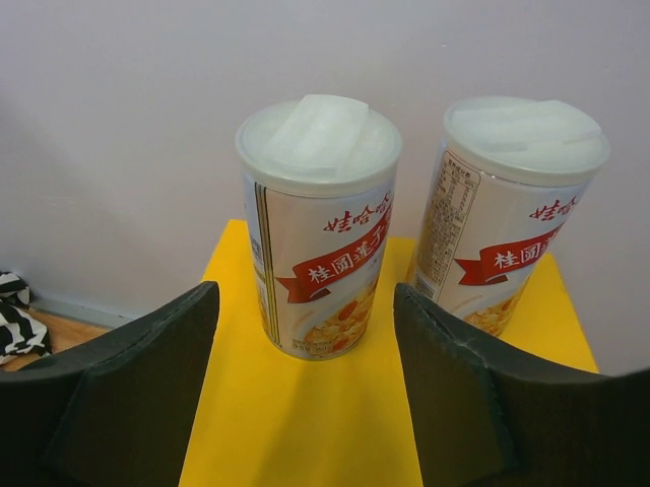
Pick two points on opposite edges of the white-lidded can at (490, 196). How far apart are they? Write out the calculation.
Physical span ≈ 5.8 cm
Edges: (438, 164), (555, 236)
Apparent span = √((555 − 438)² + (236 − 164)²) = 137 px
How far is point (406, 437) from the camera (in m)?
0.189
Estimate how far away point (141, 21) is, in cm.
32.2
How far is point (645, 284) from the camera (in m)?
0.366
